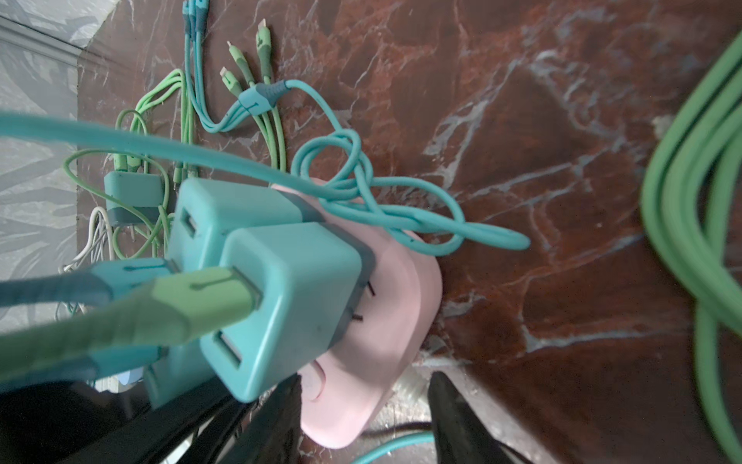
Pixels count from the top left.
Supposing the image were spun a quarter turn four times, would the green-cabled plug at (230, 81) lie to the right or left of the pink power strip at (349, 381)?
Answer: left
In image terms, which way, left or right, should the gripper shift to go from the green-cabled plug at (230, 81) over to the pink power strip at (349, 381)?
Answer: right
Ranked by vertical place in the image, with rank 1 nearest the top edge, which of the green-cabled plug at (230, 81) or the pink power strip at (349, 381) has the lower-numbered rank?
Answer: the green-cabled plug
